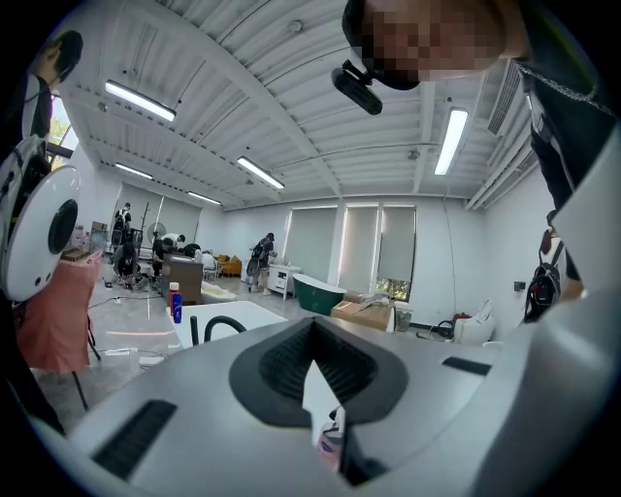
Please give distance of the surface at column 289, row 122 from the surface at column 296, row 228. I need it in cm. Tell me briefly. Around 287 cm.
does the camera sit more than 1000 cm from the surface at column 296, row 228 no
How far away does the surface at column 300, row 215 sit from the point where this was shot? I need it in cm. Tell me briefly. Looks like 424 cm.
